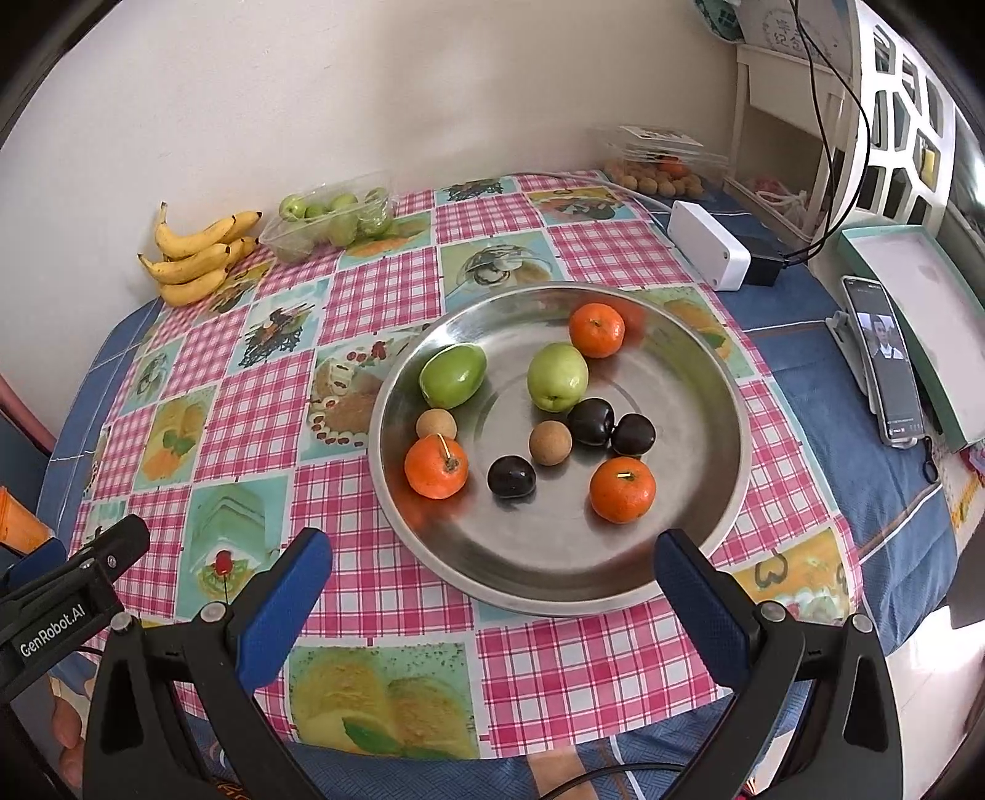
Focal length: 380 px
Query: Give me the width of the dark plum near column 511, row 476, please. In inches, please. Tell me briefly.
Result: About 1.1 inches, judging by the image.
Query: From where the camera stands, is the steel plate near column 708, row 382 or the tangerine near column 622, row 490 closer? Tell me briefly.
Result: I'd say the tangerine.
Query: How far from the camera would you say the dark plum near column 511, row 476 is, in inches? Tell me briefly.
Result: 8.2 inches from the camera.
